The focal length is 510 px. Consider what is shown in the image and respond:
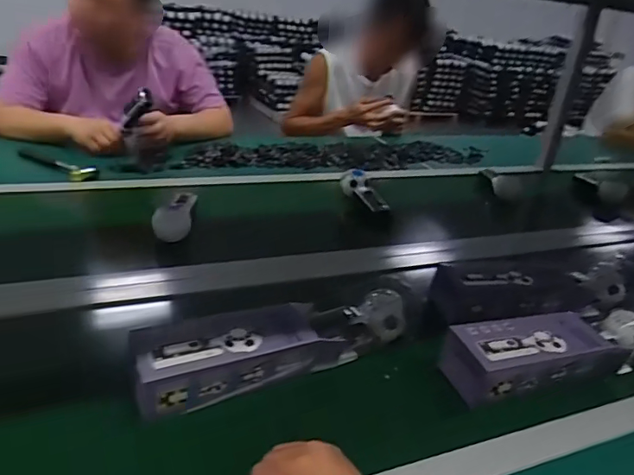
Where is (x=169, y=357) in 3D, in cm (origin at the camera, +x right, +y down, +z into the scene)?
(-14.4, 11.8, 49.8)

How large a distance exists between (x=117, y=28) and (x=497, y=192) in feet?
3.221

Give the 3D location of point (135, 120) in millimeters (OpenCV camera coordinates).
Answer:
(-392, -252, 1101)

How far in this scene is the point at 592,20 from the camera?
1328 mm

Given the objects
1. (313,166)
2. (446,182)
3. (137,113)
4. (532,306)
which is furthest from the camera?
(446,182)

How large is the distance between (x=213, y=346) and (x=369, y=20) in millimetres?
1114

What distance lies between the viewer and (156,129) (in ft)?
3.831

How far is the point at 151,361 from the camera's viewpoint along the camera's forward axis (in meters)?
0.491

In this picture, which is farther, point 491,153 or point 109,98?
point 491,153

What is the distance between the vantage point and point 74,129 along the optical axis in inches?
44.77

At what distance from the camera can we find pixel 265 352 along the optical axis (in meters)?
0.537

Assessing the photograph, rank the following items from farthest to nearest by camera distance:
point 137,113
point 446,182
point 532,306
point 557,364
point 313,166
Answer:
point 446,182 → point 313,166 → point 137,113 → point 532,306 → point 557,364

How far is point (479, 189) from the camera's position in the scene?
126.0cm

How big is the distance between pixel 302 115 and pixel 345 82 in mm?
172

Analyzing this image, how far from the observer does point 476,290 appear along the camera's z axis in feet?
2.346

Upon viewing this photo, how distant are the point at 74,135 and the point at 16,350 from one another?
0.521 metres

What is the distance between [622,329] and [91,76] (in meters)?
1.242

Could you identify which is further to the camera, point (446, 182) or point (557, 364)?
point (446, 182)

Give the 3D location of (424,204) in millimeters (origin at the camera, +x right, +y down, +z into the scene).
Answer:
(305, -94, 1449)

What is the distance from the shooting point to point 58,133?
1.137m

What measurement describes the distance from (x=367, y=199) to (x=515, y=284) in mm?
419

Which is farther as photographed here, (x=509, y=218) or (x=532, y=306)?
(x=509, y=218)

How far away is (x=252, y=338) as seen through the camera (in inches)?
21.31
